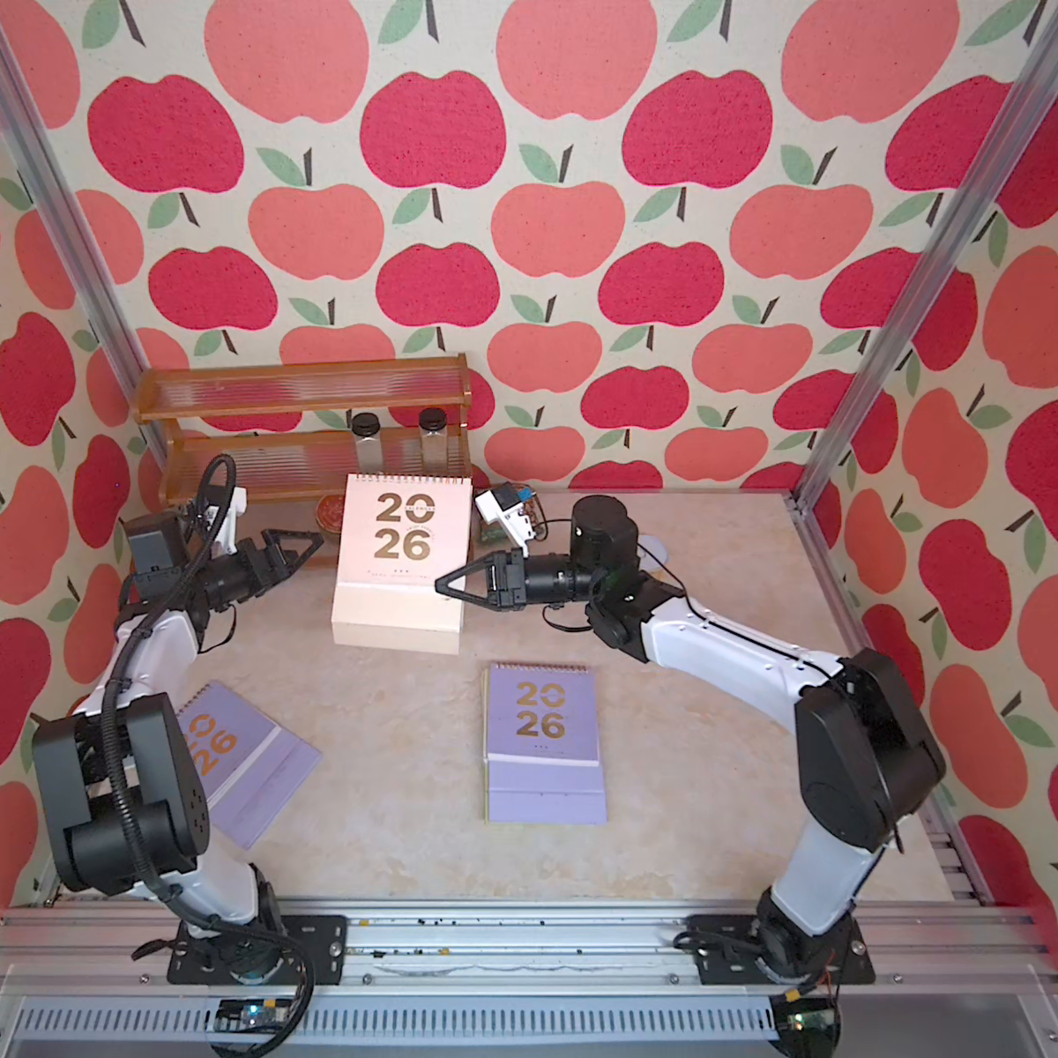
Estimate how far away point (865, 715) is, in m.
0.53
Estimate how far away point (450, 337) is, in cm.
102.8
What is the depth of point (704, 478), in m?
1.24
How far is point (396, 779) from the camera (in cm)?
89.0
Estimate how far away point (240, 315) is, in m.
0.99
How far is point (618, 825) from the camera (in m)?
0.85
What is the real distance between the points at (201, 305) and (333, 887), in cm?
84.4
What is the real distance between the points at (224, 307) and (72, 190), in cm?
22.6
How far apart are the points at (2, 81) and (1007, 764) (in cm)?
143.6
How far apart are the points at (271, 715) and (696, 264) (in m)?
0.90
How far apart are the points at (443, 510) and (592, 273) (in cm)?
46.8
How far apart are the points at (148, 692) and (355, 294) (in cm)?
69.4
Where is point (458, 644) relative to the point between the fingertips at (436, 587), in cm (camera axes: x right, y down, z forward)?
2.4, 6.4, -0.5
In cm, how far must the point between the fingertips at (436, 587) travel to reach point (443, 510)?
9.2
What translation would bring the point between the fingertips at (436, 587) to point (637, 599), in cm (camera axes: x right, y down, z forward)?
21.2, 0.8, -7.0
